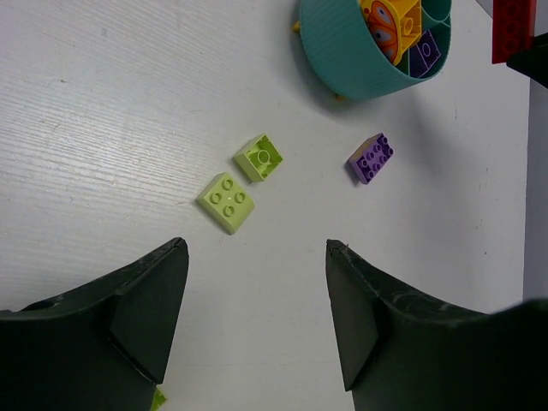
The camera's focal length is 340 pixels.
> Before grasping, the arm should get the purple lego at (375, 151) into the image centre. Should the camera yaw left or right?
Right.
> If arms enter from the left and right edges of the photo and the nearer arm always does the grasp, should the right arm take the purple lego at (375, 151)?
Yes.
